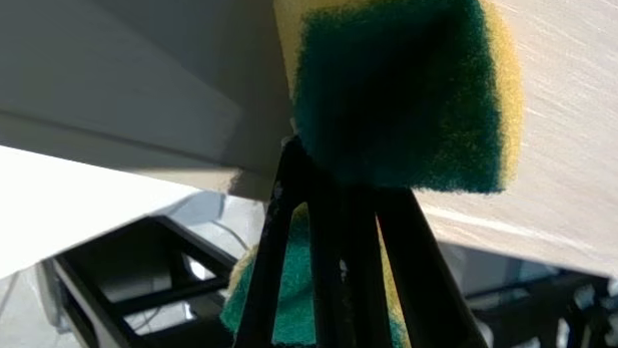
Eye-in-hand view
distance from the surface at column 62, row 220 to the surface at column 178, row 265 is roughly 52.0 cm
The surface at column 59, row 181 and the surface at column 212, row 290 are 40.4 cm apart.
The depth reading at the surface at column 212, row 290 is 66.1 cm.
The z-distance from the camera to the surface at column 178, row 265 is 79.6 cm.
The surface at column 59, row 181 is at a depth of 27.3 cm.
